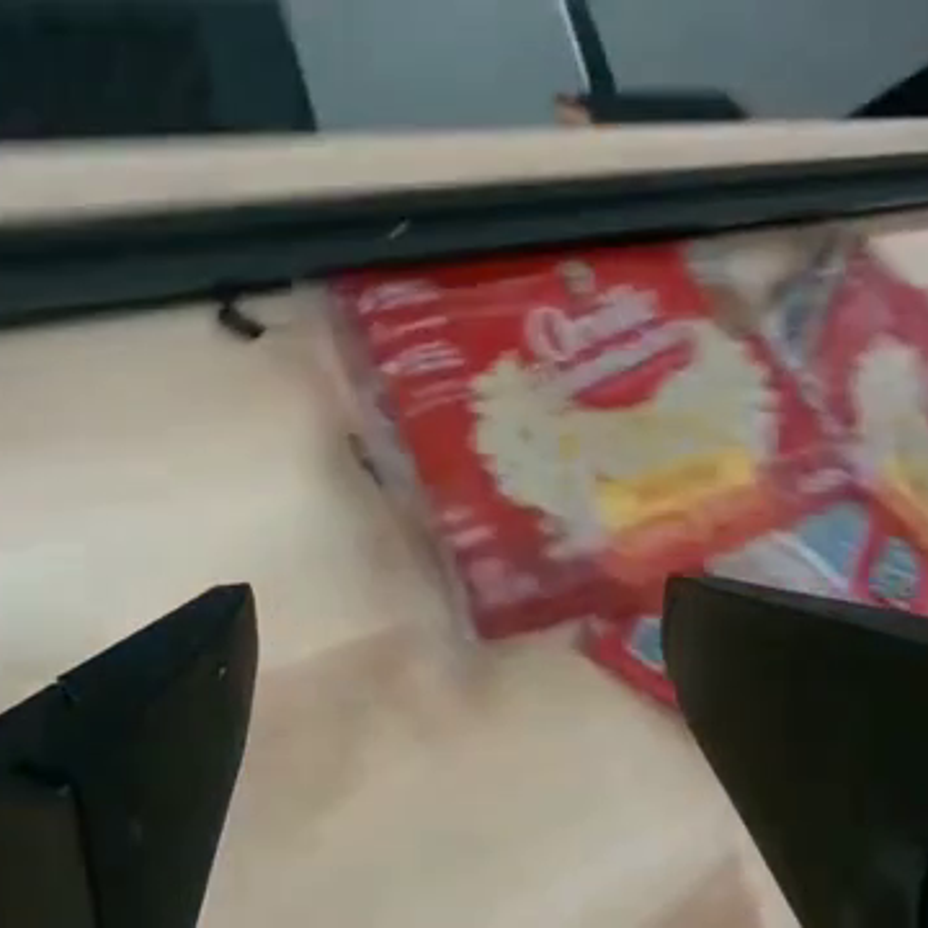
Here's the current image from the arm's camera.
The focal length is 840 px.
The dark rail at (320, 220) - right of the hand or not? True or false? false
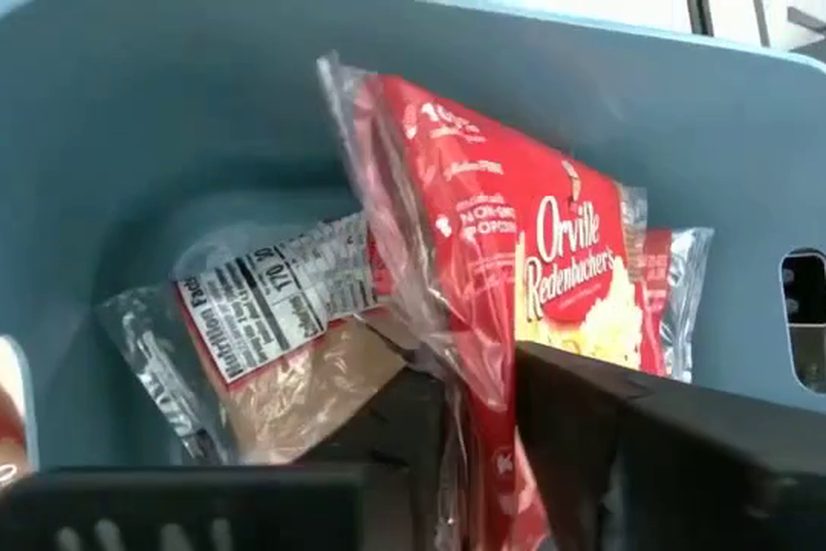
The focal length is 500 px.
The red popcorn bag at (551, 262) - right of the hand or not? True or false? true
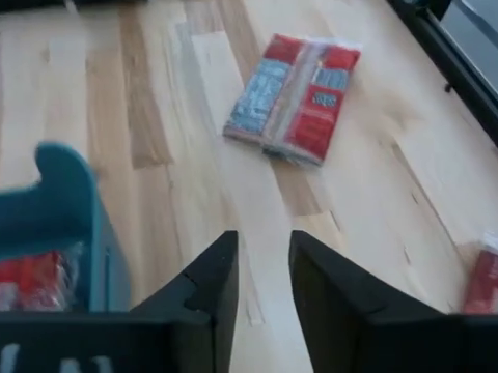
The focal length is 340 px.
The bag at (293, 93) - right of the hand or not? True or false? true
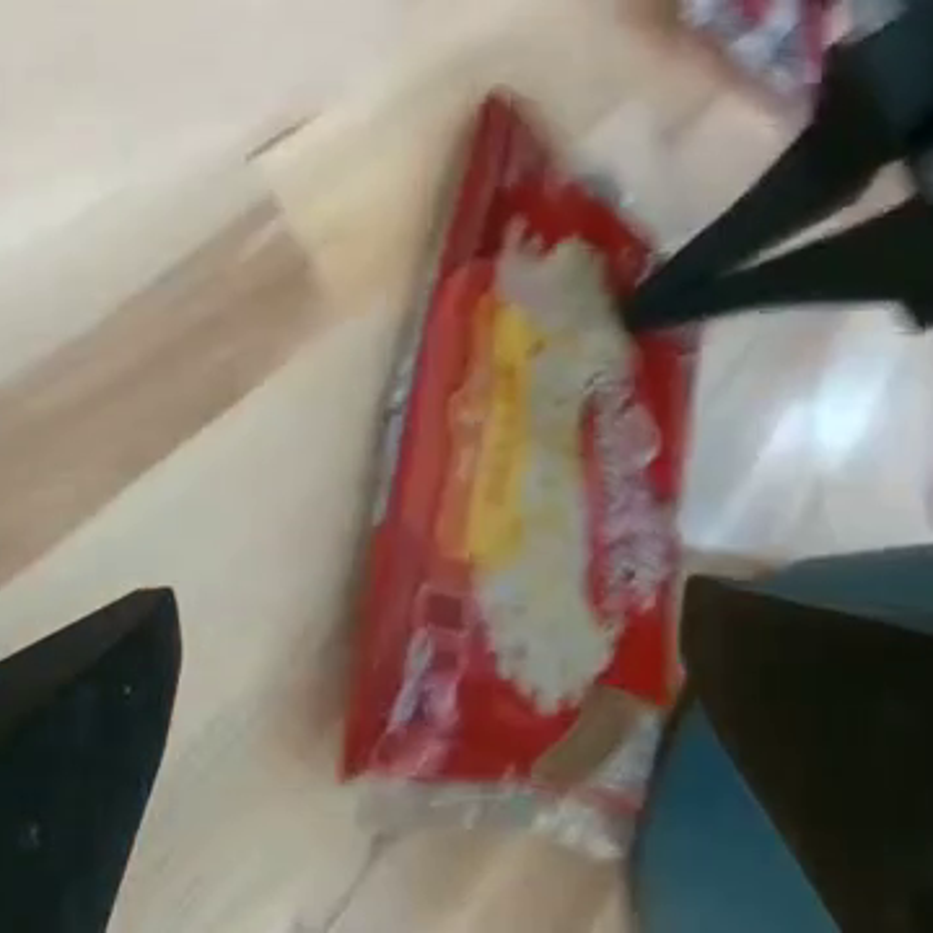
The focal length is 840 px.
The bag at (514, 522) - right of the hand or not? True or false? true
